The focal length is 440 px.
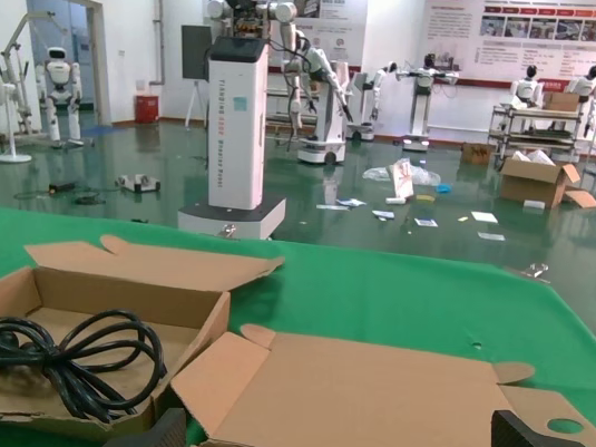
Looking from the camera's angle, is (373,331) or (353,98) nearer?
(373,331)

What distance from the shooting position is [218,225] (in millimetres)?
2431

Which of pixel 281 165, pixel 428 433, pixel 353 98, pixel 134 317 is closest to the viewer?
pixel 428 433

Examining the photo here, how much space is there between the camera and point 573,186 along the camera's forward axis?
4.81m

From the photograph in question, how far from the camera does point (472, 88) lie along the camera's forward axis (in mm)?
6408

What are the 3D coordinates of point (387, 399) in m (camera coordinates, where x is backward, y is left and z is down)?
(-0.385, -0.080, 0.158)

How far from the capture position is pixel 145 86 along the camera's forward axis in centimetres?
697.8

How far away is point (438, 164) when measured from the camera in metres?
5.84

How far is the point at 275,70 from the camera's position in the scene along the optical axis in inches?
242.60

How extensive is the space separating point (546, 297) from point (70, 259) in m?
0.69

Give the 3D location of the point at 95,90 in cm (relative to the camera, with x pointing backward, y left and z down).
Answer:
(-645.2, 295.9, -193.4)

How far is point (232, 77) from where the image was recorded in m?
2.43

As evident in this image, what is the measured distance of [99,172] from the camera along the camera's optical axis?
4.48 m

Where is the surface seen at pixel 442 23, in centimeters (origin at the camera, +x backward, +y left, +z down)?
(-628.2, -207.8, -285.8)

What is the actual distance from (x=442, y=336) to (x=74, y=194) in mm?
3847

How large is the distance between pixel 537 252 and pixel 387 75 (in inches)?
164.24

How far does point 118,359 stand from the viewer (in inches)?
17.50

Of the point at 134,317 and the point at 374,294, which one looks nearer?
the point at 134,317

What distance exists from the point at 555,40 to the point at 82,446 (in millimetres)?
7342

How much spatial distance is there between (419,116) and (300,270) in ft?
20.88

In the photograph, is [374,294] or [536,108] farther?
[536,108]

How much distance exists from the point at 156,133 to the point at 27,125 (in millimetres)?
1689

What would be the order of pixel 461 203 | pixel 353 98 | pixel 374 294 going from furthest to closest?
pixel 353 98
pixel 461 203
pixel 374 294
